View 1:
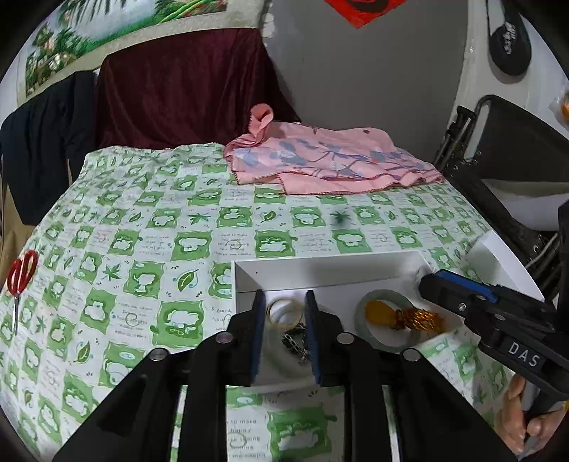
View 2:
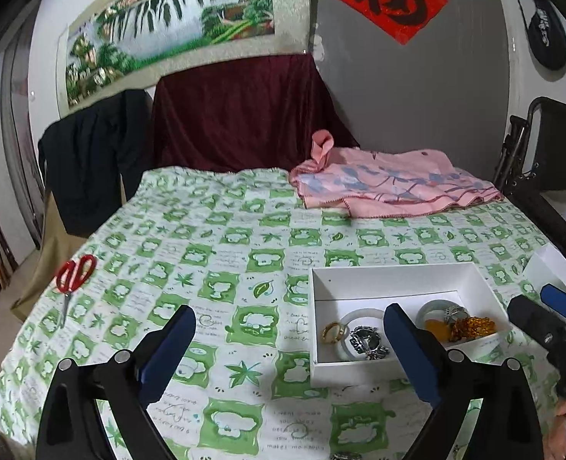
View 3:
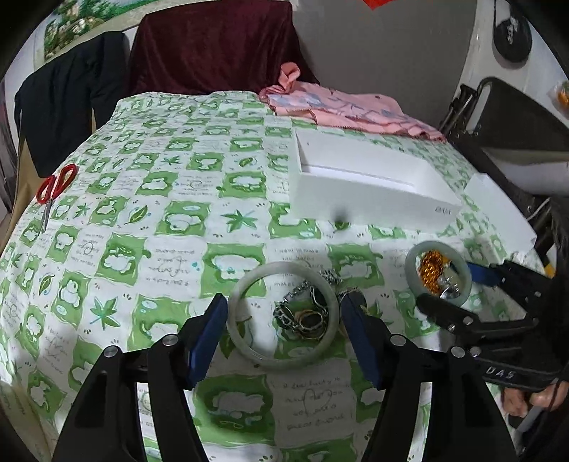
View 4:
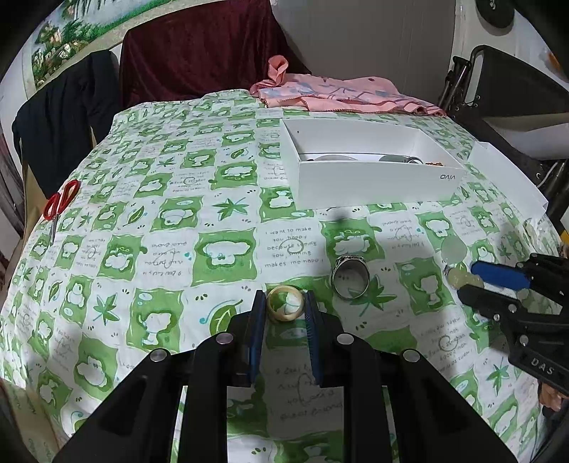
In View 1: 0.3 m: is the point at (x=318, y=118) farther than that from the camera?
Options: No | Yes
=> Yes
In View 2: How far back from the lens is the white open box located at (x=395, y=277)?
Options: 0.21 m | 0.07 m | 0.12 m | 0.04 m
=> 0.21 m
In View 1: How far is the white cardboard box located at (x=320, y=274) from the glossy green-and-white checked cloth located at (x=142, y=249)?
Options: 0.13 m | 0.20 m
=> 0.20 m
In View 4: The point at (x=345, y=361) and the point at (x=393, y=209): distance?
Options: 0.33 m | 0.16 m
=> 0.16 m
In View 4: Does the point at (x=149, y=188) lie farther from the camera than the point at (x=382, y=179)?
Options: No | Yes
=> Yes
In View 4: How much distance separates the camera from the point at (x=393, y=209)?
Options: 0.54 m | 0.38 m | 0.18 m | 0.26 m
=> 0.18 m
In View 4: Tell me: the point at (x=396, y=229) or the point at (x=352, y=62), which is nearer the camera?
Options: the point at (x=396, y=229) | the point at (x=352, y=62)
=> the point at (x=396, y=229)
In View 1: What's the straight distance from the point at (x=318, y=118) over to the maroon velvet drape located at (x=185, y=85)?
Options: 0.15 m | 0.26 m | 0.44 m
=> 0.44 m
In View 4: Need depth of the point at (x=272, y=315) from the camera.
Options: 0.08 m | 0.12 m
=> 0.12 m
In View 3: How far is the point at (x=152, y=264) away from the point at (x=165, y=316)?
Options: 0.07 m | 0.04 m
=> 0.04 m
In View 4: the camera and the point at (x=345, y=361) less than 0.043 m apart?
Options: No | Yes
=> No
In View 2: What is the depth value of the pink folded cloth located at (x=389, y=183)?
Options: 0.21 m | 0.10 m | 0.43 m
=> 0.43 m
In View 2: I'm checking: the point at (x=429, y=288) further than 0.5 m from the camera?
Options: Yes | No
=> No
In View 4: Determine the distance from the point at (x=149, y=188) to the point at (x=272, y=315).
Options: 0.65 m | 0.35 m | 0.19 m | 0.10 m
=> 0.19 m
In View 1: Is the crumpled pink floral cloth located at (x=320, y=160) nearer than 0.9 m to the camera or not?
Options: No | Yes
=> Yes
